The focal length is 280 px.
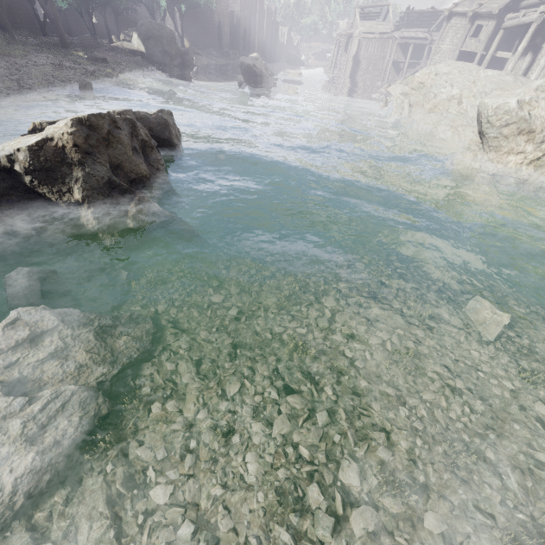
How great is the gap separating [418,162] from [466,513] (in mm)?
12897

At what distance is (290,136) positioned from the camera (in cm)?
1552

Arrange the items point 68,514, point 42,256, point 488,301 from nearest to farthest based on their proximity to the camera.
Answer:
point 68,514 → point 488,301 → point 42,256

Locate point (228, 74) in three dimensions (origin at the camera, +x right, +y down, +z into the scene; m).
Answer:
(-6.10, -27.36, 38.31)

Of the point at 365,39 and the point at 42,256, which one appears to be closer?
the point at 42,256

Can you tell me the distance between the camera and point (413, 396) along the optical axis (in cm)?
369

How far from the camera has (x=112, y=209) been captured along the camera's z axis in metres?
5.00

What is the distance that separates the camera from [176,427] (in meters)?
3.33

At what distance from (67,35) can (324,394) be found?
55189 mm

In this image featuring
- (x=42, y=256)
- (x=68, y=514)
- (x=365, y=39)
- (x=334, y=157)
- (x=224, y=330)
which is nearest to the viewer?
(x=68, y=514)

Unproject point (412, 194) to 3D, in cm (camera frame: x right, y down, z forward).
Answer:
(538, -298, 1062)

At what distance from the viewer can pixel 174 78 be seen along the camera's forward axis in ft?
76.0

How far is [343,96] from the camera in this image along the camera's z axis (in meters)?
32.6

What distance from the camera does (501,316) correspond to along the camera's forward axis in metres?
4.63

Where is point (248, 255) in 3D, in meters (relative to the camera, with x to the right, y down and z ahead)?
(-0.53, -0.37, 6.02)

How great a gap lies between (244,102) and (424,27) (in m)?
44.2

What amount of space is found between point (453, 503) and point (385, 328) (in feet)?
7.42

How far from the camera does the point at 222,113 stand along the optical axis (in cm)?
1785

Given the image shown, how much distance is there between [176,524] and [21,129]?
39.1 ft

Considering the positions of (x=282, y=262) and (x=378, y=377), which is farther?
(x=282, y=262)

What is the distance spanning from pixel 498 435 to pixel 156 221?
20.5ft

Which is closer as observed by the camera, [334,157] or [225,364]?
[225,364]

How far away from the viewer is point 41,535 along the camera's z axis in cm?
255
